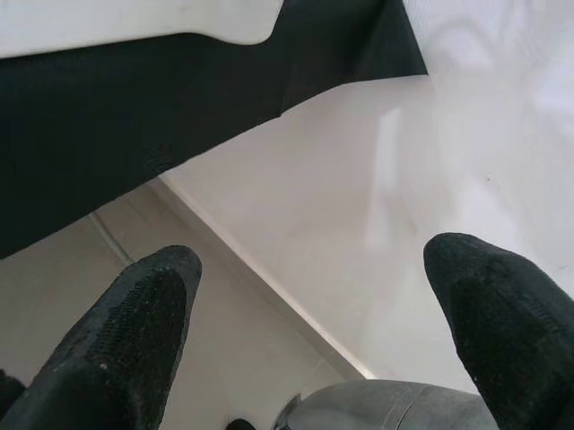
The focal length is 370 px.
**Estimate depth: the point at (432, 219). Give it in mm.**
531

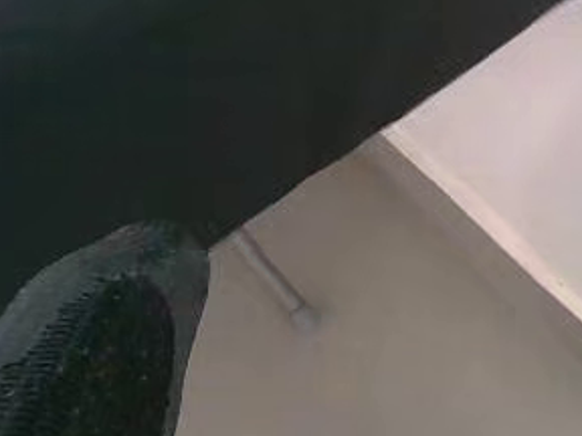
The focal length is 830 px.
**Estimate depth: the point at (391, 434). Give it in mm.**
828

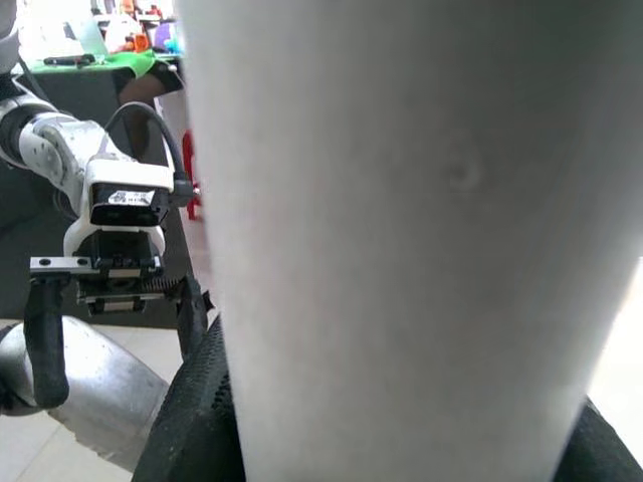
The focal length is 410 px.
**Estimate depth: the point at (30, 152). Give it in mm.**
321

